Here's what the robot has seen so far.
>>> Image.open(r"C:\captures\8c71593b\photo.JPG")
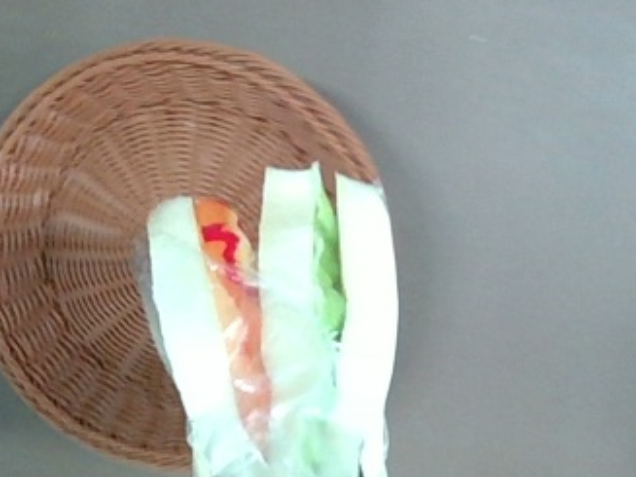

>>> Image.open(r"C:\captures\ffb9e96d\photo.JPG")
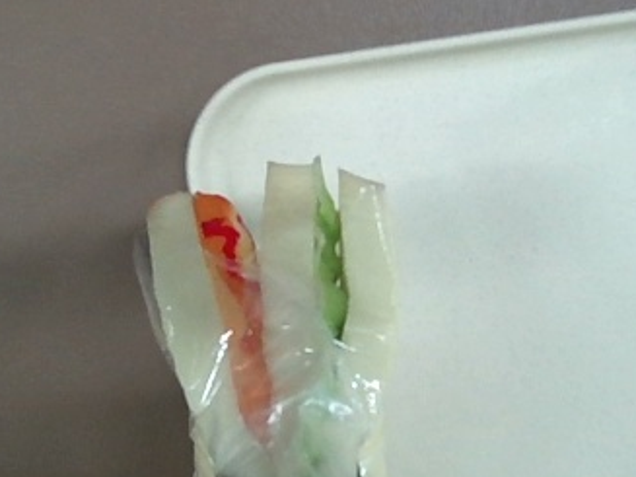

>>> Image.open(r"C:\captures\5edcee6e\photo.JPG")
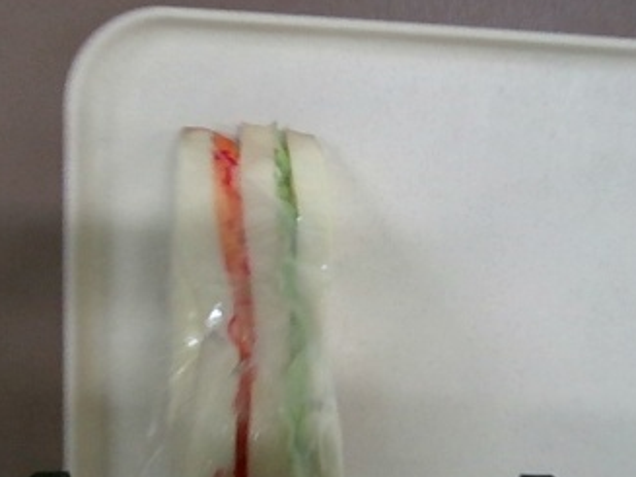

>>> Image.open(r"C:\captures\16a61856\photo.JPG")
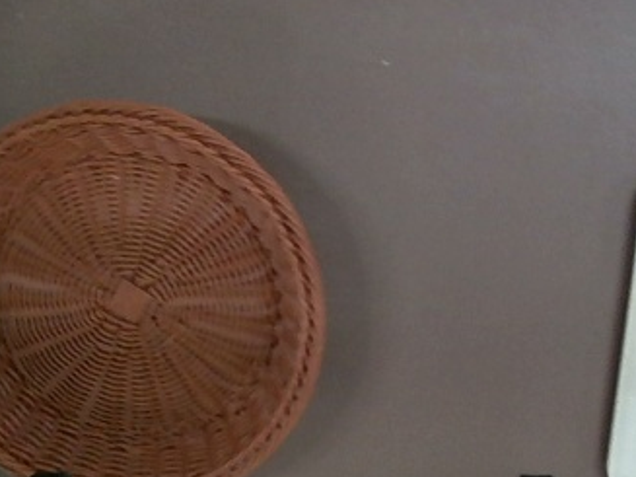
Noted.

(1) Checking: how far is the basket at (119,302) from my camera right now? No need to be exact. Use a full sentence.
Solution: The basket at (119,302) has a depth from the camera of 57 centimeters.
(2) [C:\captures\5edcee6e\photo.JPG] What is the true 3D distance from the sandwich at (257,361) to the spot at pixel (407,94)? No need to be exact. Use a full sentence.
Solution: A string stretched from the sandwich at (257,361) to the spot at pixel (407,94) would measure 11 centimeters.
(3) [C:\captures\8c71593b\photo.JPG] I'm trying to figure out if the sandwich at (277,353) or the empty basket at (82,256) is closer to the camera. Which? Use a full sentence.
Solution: Comparing the sandwich at (277,353) with the empty basket at (82,256), the nearer to the camera is the sandwich.
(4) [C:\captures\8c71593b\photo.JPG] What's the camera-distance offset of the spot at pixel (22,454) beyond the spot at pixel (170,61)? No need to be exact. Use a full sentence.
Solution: Subtracting the depth of the spot at pixel (170,61) from that of the spot at pixel (22,454) gives 10 centimeters.
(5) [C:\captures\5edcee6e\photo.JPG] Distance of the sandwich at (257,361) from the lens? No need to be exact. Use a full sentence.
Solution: From the lens, the sandwich at (257,361) is about 22 centimeters away.
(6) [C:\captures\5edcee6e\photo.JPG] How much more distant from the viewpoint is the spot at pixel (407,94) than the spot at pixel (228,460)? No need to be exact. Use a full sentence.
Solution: The extra depth of the spot at pixel (407,94) over the spot at pixel (228,460) is 6 centimeters.
